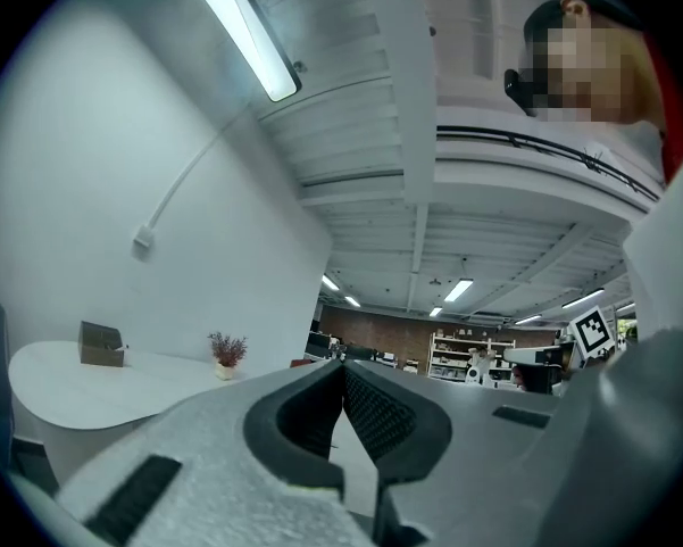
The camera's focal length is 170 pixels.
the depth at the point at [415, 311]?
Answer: about 5.27 metres
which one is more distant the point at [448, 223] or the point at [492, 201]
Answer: the point at [448, 223]
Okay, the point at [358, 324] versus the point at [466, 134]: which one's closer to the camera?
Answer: the point at [466, 134]
